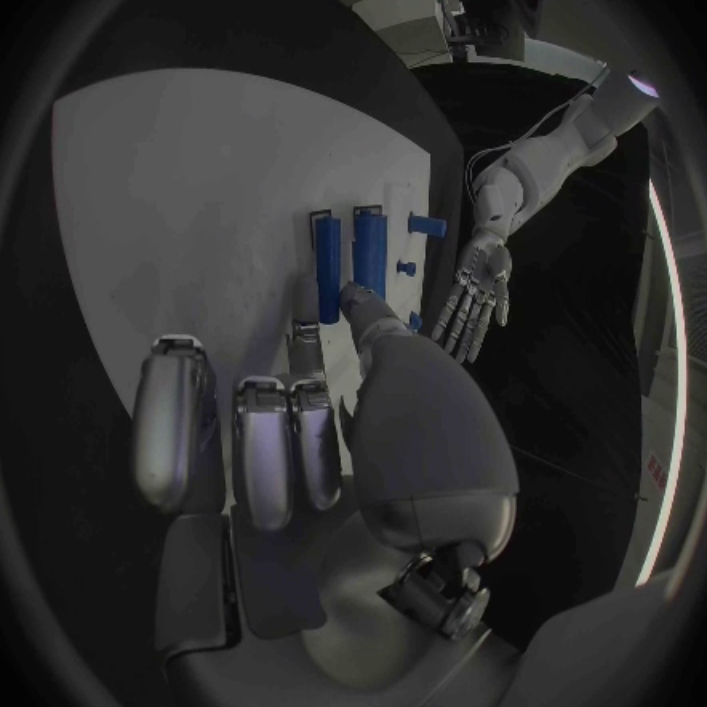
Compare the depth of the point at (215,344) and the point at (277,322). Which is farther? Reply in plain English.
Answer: That would be the point at (277,322).
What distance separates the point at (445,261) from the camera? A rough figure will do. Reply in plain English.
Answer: It's roughly 19 inches from the lens.
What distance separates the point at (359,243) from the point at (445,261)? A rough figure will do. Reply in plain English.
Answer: That's roughly 16 inches.
